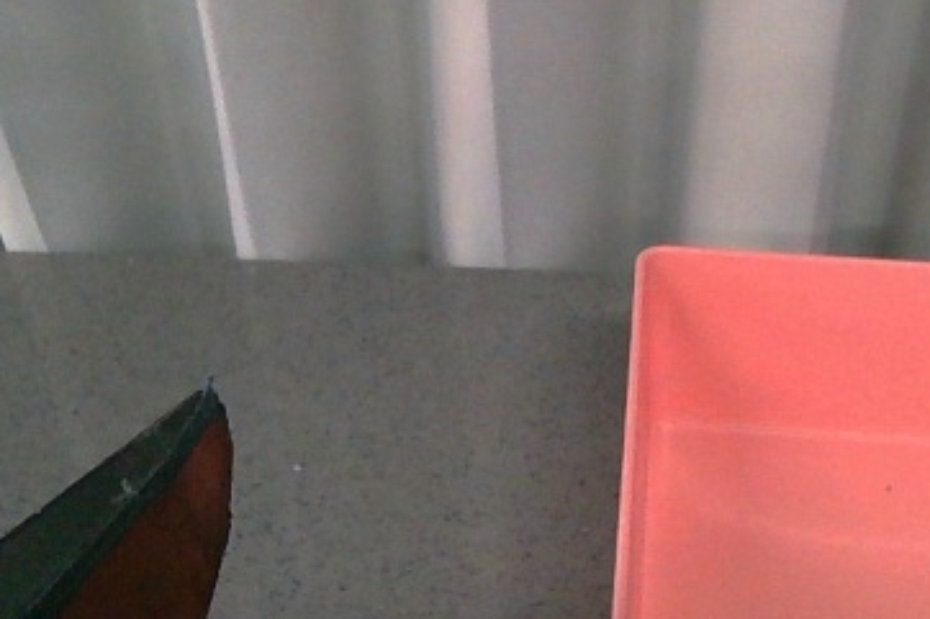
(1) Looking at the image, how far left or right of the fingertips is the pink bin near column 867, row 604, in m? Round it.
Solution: It comes to 0.12 m to the right.
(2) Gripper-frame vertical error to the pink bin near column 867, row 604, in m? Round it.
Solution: Shift 0.30 m down to line up.
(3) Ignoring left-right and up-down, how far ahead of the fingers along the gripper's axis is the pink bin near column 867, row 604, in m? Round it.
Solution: Around 0.21 m to go.
